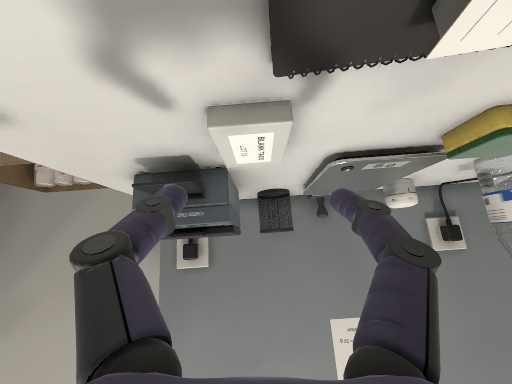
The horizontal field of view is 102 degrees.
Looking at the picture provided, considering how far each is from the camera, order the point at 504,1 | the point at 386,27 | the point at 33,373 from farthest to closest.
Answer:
the point at 33,373, the point at 386,27, the point at 504,1

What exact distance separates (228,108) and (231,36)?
0.06m

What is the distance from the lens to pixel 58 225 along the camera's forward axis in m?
0.85

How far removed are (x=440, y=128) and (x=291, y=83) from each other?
0.21 metres

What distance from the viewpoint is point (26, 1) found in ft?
0.30

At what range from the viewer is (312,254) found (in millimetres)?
544

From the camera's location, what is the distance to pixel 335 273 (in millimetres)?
533

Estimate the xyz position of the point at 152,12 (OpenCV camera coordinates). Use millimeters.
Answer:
(-50, -86, 100)

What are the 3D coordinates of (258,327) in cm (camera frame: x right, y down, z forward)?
(0.6, 33.2, 51.1)

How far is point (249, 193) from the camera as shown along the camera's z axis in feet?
1.69

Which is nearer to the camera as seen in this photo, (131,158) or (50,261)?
(131,158)

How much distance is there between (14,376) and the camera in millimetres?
739

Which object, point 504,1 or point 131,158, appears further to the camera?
point 131,158

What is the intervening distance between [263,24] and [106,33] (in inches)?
3.22

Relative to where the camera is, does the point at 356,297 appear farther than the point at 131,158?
Yes

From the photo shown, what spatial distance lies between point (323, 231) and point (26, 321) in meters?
1.12

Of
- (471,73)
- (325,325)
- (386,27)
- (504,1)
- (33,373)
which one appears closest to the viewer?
(504,1)

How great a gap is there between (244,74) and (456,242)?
683mm

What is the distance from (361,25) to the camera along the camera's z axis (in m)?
0.10

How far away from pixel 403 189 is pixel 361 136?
0.994 feet

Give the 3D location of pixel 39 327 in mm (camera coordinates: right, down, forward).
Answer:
(-800, 501, 771)

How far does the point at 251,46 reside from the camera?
12.1 cm

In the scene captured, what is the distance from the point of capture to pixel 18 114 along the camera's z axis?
16.6cm
